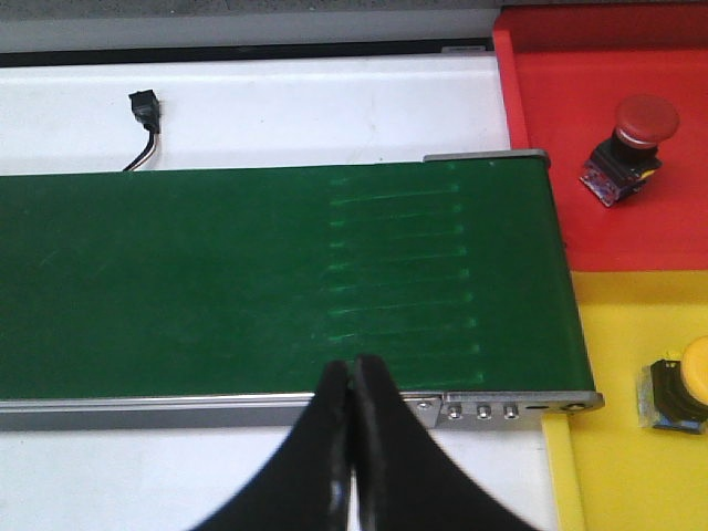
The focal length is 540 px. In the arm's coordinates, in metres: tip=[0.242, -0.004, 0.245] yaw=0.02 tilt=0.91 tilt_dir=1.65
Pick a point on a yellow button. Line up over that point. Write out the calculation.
Yellow button: pixel (694, 364)
Going straight down, the gripper lands at: (393, 505)
Offset right in the picture ≈ 0.152 m
Offset up in the picture ≈ 0.060 m
Picture right, in the arm's axes = (cos(yaw), sin(yaw)) = (cos(0.02), sin(0.02)) = (1.000, 0.020)
Picture up, in the arm's axes = (-sin(yaw), cos(yaw)) = (-0.020, 1.000)
Move = offset right · picture right + offset up · picture up = 0.152 · (1.000, 0.020) + 0.060 · (-0.020, 1.000) = (0.151, 0.063) m
Goal = tip + move = (0.242, -0.004) + (0.151, 0.063) = (0.393, 0.059) m
Distance to move = √(0.151² + 0.063²) = 0.164 m
Lined up before the move (within 0.02 m)? 0.164 ≥ 0.02, so no
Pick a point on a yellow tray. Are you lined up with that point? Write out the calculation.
Yellow tray: pixel (623, 475)
Going straight down, the gripper lands at: (393, 505)
Offset right in the picture ≈ 0.130 m
Offset up in the picture ≈ 0.021 m
Picture right, in the arm's axes = (cos(yaw), sin(yaw)) = (cos(0.02), sin(0.02)) = (1.000, 0.020)
Picture up, in the arm's axes = (-sin(yaw), cos(yaw)) = (-0.020, 1.000)
Move = offset right · picture right + offset up · picture up = 0.130 · (1.000, 0.020) + 0.021 · (-0.020, 1.000) = (0.130, 0.024) m
Goal = tip + move = (0.242, -0.004) + (0.130, 0.024) = (0.372, 0.020) m
Distance to move = √(0.130² + 0.024²) = 0.132 m
Lined up (within 0.02 m)? 0.132 ≥ 0.02, so no
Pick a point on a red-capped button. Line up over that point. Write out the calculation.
Red-capped button: pixel (647, 121)
Going straight down, the gripper lands at: (393, 505)
Offset right in the picture ≈ 0.171 m
Offset up in the picture ≈ 0.216 m
Picture right, in the arm's axes = (cos(yaw), sin(yaw)) = (cos(0.02), sin(0.02)) = (1.000, 0.020)
Picture up, in the arm's axes = (-sin(yaw), cos(yaw)) = (-0.020, 1.000)
Move = offset right · picture right + offset up · picture up = 0.171 · (1.000, 0.020) + 0.216 · (-0.020, 1.000) = (0.167, 0.219) m
Goal = tip + move = (0.242, -0.004) + (0.167, 0.219) = (0.409, 0.215) m
Distance to move = √(0.167² + 0.219²) = 0.275 m
Lined up before the move (within 0.02 m)? 0.275 ≥ 0.02, so no
